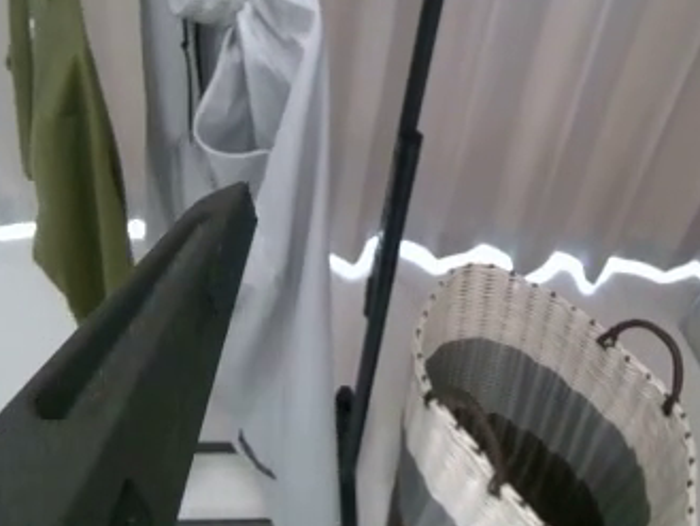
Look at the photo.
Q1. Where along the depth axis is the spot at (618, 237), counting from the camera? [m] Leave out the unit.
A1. 1.729

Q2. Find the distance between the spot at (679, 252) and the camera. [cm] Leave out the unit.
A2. 178.1

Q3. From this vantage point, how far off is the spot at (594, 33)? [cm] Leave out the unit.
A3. 133.0

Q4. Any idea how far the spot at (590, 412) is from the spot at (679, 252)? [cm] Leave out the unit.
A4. 93.0

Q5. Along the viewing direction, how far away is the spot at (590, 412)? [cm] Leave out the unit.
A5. 105.9

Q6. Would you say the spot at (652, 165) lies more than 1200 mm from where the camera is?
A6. Yes.

